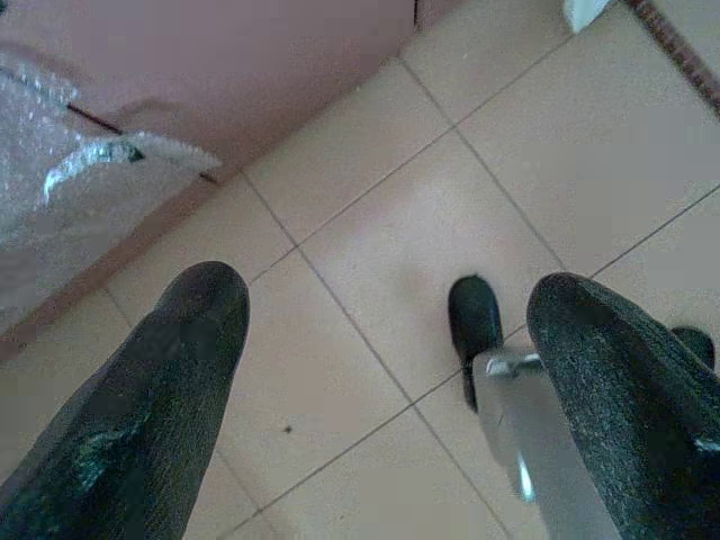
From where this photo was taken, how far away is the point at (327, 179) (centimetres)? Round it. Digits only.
67

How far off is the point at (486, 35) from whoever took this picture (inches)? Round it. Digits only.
25

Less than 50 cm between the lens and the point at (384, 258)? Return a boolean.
False

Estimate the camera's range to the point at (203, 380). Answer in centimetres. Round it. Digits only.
7

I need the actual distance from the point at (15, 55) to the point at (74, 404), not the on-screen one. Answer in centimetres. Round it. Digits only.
33

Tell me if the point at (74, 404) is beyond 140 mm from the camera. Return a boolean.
False

